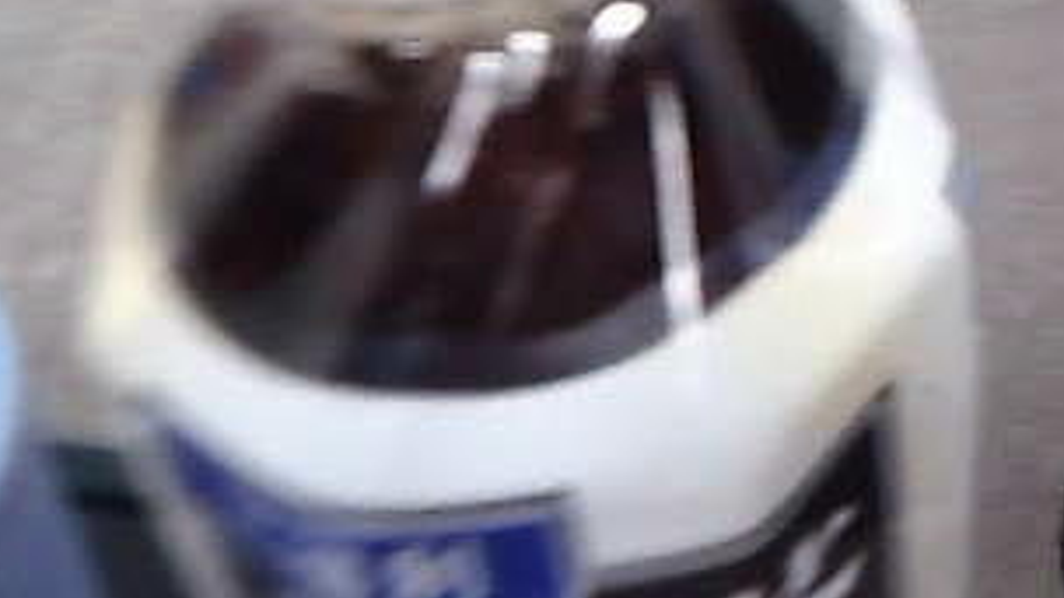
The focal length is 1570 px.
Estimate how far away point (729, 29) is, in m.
0.094
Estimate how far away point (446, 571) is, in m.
0.100
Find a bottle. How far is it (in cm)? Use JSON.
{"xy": [533, 292], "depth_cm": 9.1}
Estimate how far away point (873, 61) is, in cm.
10.7
